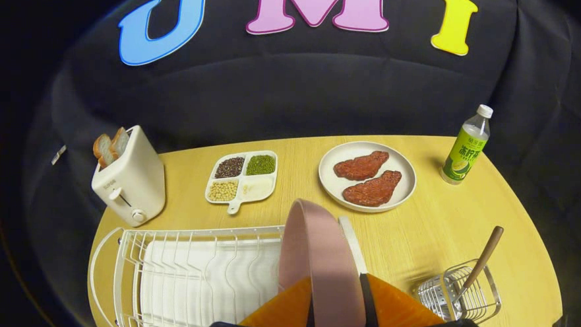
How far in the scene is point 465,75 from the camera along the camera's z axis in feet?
1.58

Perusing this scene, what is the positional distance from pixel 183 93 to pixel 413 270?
2.212 feet

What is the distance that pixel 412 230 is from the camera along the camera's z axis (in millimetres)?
303

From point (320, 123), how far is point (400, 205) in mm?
351

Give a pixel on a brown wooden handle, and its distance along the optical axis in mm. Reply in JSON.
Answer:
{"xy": [483, 260], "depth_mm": 151}

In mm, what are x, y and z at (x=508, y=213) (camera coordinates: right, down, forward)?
(467, 109, 277)

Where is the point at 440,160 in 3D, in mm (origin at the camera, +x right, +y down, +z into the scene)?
(357, -20, 434)

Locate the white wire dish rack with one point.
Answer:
(179,280)

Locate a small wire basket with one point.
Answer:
(464,302)

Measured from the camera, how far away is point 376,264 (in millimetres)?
268

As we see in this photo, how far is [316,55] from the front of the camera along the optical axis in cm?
46.6

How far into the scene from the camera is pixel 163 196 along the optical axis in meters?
0.42

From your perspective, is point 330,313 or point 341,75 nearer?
point 330,313

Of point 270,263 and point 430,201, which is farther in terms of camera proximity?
point 430,201

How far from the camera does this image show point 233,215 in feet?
1.24

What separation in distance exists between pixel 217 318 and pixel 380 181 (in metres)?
0.39

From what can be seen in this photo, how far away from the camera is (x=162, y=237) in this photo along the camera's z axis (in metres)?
0.35

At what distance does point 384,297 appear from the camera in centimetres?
8.5

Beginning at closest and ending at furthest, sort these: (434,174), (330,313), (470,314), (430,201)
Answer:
1. (330,313)
2. (470,314)
3. (430,201)
4. (434,174)

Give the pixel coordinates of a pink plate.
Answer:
(318, 254)

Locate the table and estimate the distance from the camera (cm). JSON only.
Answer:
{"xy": [443, 227], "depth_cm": 29.4}

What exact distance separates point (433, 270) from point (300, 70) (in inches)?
21.87

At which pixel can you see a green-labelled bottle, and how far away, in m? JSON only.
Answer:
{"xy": [466, 146], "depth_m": 0.309}
